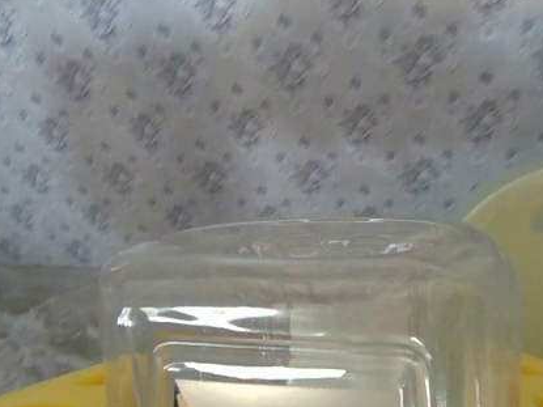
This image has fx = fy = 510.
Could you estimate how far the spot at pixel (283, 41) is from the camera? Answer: The estimated depth of the spot at pixel (283, 41) from the camera is 45.6 cm.
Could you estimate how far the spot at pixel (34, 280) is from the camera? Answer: The estimated depth of the spot at pixel (34, 280) from the camera is 75.1 cm.
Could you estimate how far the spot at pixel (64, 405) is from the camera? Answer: The estimated depth of the spot at pixel (64, 405) from the camera is 7.4 cm.
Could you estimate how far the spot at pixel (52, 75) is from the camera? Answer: The estimated depth of the spot at pixel (52, 75) from the camera is 53.8 cm.
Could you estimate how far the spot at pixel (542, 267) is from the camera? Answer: The estimated depth of the spot at pixel (542, 267) from the camera is 31.4 cm.
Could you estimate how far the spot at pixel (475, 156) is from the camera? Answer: The estimated depth of the spot at pixel (475, 156) from the camera is 49.1 cm.
